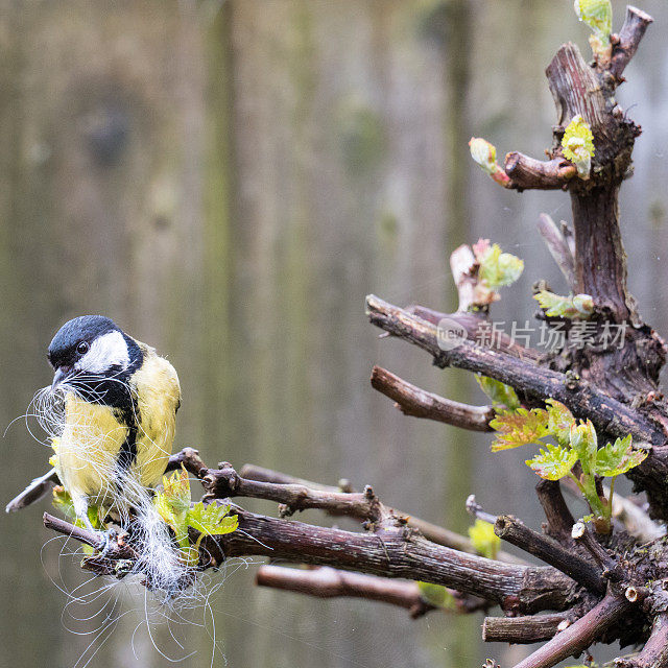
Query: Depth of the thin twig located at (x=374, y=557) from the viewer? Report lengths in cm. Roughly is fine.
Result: 48
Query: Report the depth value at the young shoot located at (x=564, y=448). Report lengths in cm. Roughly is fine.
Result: 48
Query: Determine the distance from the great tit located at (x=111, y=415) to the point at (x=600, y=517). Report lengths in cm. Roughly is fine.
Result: 21
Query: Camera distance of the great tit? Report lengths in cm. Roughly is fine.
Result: 50
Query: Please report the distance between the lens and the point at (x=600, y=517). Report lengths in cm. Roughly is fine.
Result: 49
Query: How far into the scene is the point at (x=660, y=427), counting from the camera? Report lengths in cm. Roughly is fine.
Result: 51
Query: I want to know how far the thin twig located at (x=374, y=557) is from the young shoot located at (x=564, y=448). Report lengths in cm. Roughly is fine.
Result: 9
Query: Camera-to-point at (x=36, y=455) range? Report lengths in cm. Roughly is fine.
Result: 72
